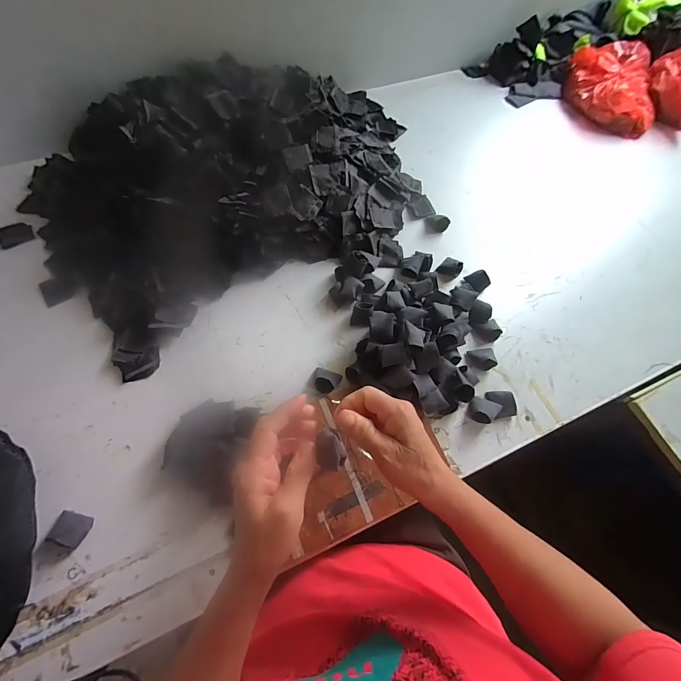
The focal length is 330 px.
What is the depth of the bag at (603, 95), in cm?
78.0
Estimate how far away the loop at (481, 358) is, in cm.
52.8
